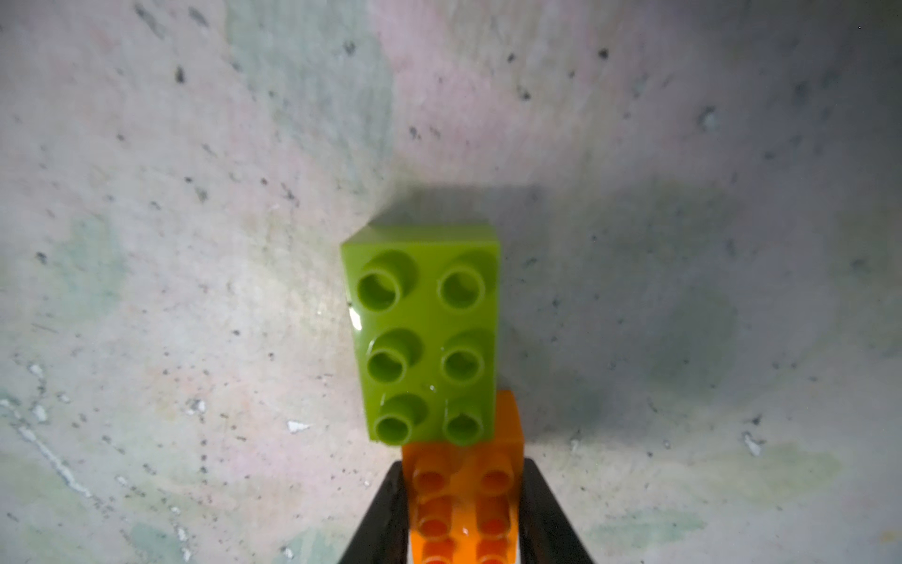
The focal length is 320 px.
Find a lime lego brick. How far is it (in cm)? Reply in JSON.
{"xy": [405, 335], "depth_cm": 6.7}
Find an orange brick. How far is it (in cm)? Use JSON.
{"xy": [462, 480], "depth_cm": 8.0}
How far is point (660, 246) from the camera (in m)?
0.081
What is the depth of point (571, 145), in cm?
7.3
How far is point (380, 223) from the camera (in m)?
0.080
